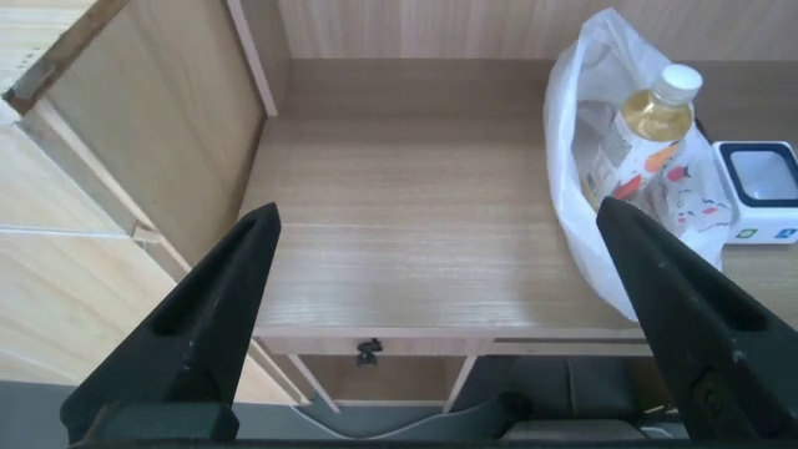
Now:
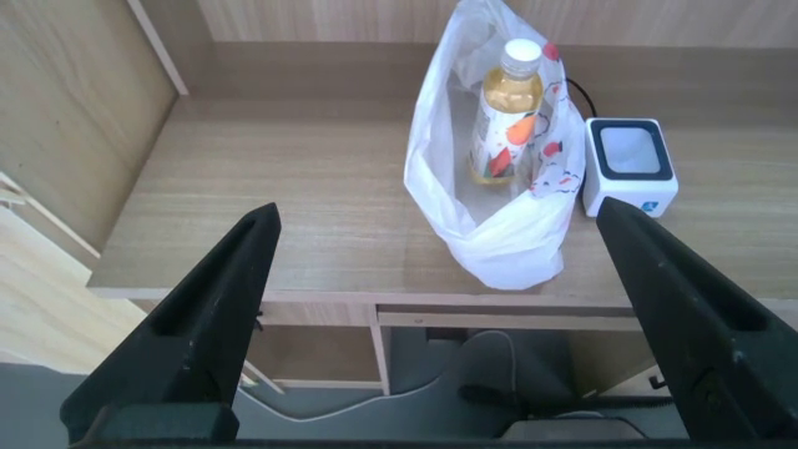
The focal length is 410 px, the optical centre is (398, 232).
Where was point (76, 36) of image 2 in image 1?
[196, 62]
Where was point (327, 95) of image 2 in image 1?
[420, 115]
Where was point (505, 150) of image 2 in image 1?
[637, 177]
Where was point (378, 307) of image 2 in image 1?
[496, 340]
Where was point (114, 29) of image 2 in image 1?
[221, 52]
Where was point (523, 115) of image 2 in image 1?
[669, 143]
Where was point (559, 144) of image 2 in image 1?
[685, 168]
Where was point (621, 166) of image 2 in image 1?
[758, 192]
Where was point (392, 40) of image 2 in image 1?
[477, 56]
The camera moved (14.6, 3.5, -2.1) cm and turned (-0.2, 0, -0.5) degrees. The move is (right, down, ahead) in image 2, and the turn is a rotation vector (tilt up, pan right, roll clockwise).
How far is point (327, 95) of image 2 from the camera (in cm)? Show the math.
In image 1: (420, 115)
Lens distortion: small
Corrected for the turn = (420, 115) rotated by (0.2, 0, 0.5) degrees = (421, 114)
Shift in x = 421 − 327 = 94 px
Pixels from centre = 421 − 398 = 23 px
Depth = (focal length × move right − pixels from centre × move ahead) ÷ shift = (410 × 14.6 − 23 × (-2.1)) ÷ 94 = (5986 − (-48.3)) ÷ 94 = 6034.3 ÷ 94 = 64.2 cm
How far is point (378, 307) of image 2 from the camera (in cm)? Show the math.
In image 1: (496, 340)
Lens distortion: small
Corrected for the turn = (496, 340) rotated by (0.2, 0, 0.5) degrees = (495, 339)
Shift in x = 495 − 378 = 117 px
Pixels from centre = 495 − 398 = 97 px
Depth = (focal length × move right − pixels from centre × move ahead) ÷ shift = (410 × 14.6 − 97 × (-2.1)) ÷ 117 = (5986 − (-203.7)) ÷ 117 = 6189.7 ÷ 117 = 52.9 cm
